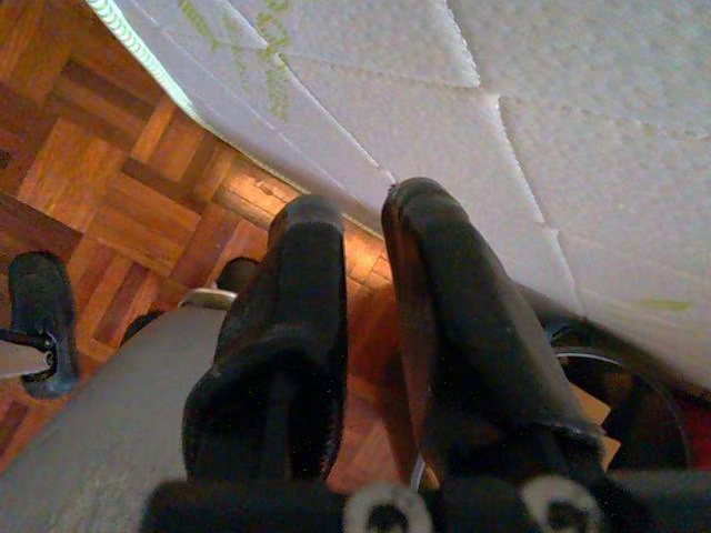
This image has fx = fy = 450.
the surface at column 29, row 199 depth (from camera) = 65 cm
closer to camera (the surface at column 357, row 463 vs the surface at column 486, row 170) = the surface at column 486, row 170
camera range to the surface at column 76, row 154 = 65 cm
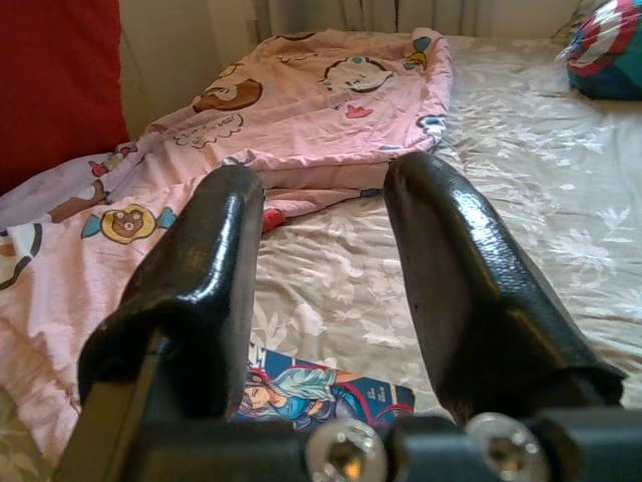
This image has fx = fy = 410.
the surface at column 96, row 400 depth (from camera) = 6 cm
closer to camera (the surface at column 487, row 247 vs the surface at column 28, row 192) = the surface at column 487, row 247
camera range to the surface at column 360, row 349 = 46 cm
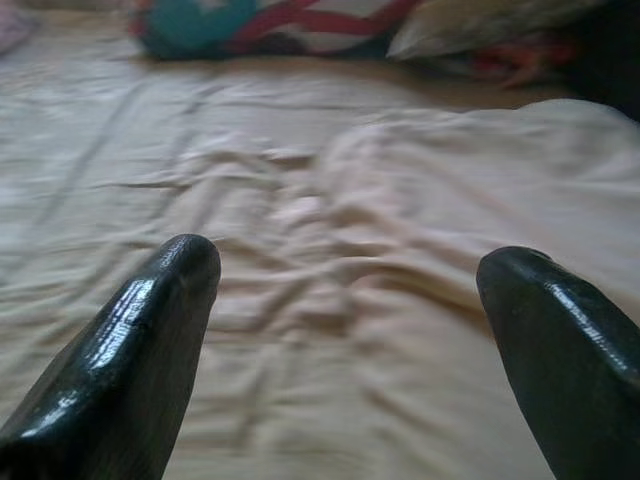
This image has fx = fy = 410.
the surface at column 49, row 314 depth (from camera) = 38 cm
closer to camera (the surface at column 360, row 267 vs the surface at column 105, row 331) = the surface at column 105, row 331
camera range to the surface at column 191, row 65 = 88 cm
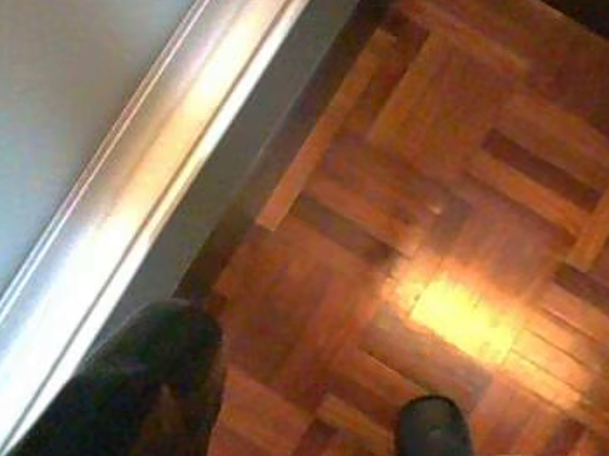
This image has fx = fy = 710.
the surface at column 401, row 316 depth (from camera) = 65 cm
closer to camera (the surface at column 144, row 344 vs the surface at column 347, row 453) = the surface at column 144, row 344
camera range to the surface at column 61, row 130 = 50 cm
